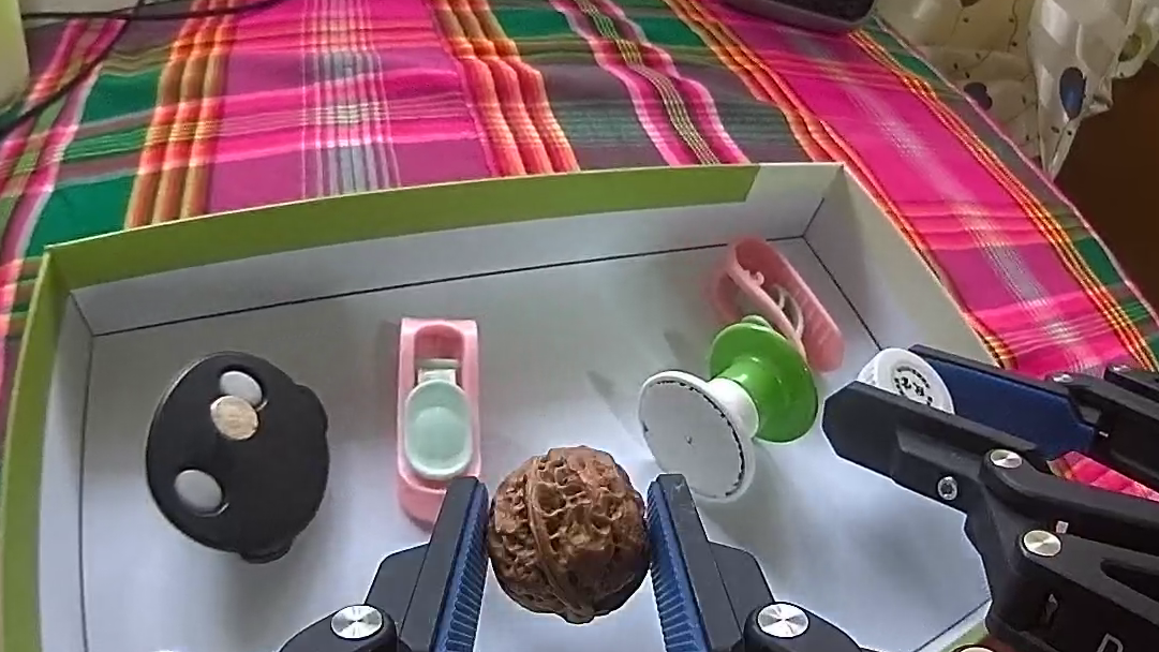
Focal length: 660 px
Suppose a robot must pull the tray at (63,285), not push it, so it ends up further off-centre in the image. Which side of the tray at (63,285) should the gripper hold, right or left?
left

In the image, which direction should the spool be nudged to increase its distance from the black disc, right or left?
right

If an object sitting exactly at the photo's centre swapped places with the black disc, which way would that object move, left or right?
left

